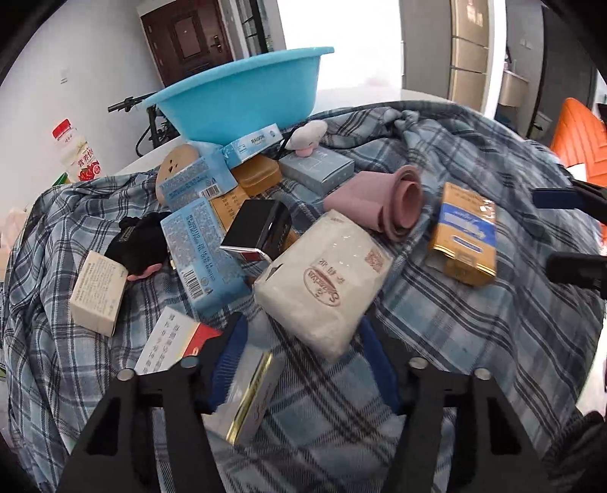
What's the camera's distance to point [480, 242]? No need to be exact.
That's 14 cm.
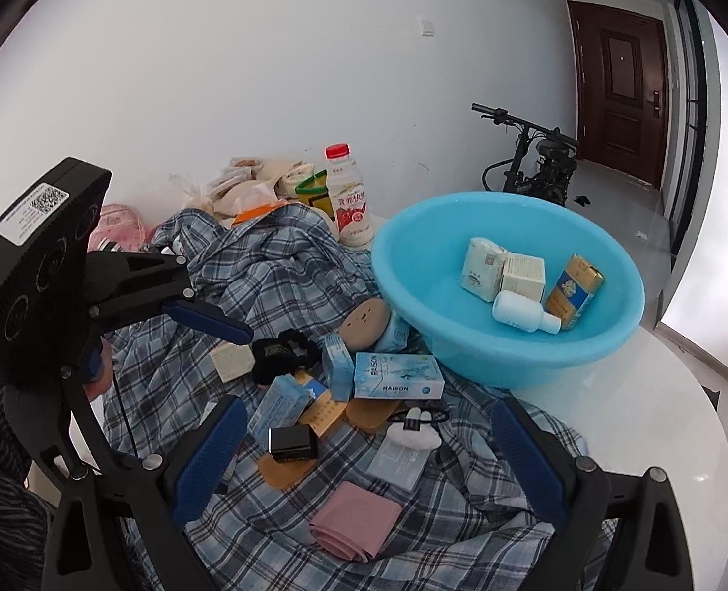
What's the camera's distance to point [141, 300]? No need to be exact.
That's 14 cm.
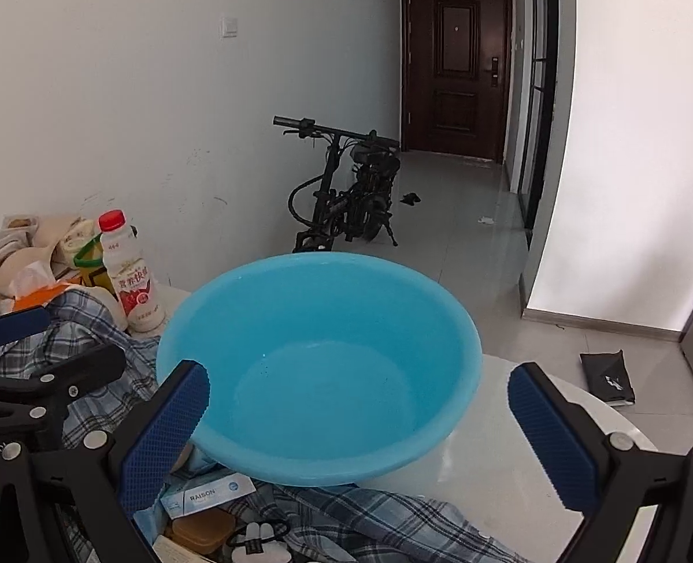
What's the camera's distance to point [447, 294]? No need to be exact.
That's 38 cm.
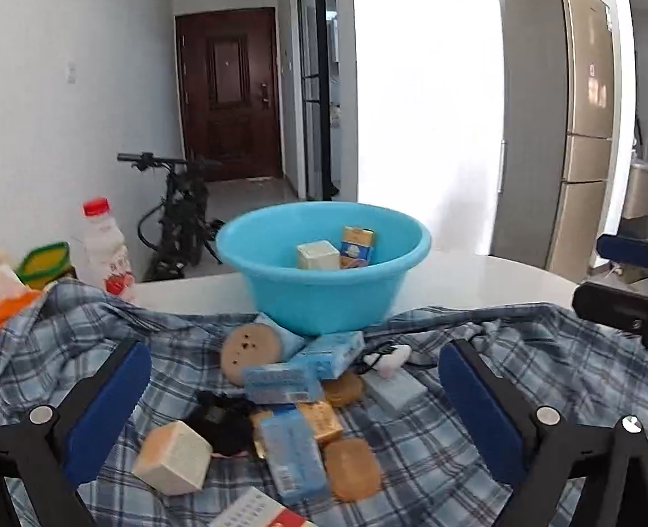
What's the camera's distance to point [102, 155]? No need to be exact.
That's 139 cm.
